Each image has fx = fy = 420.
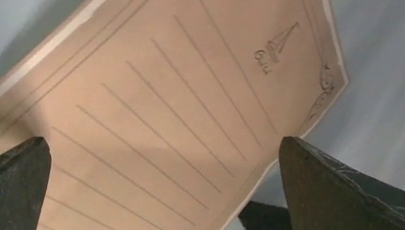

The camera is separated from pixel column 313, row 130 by 11.6 inches.
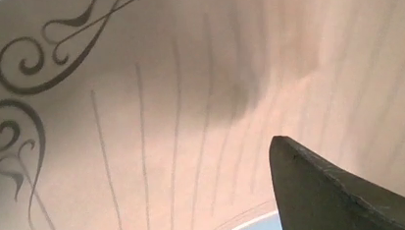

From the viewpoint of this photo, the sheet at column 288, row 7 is 5.9 inches away.
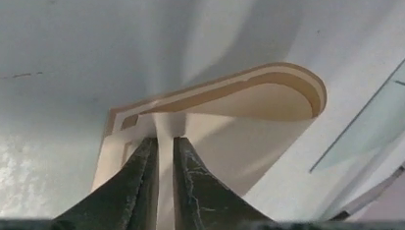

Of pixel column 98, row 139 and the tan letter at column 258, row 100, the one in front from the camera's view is pixel column 98, row 139.
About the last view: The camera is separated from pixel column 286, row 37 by 6.5 inches.
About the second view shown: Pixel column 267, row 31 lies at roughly 5.9 inches from the camera.
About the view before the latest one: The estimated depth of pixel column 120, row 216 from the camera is 6.5 inches.
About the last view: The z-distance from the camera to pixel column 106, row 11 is 3.9 inches.
